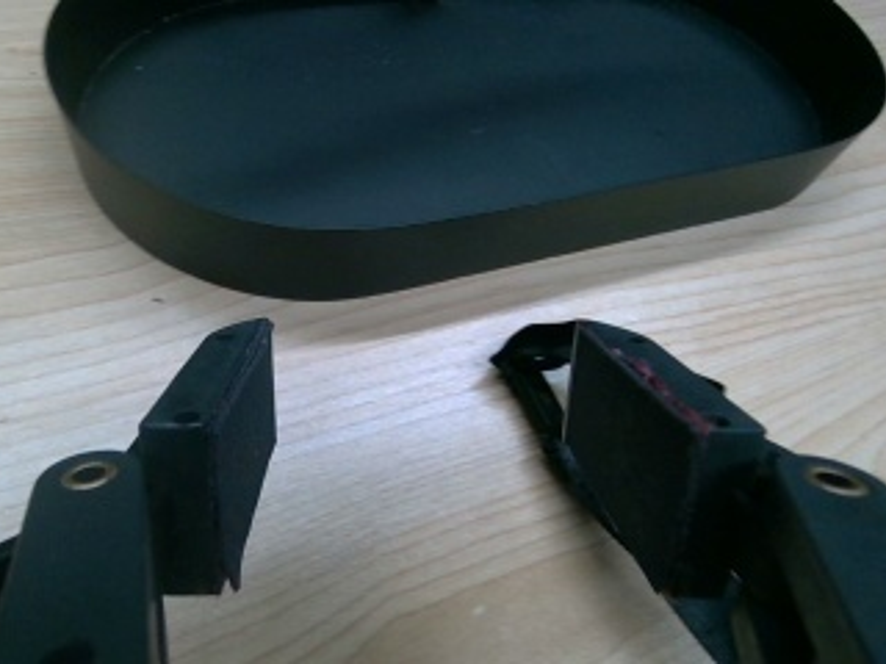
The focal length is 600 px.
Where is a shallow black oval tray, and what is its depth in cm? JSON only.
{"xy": [339, 148], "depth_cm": 20.1}
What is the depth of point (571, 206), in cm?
16.5
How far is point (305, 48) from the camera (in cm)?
22.8
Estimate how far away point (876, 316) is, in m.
0.194
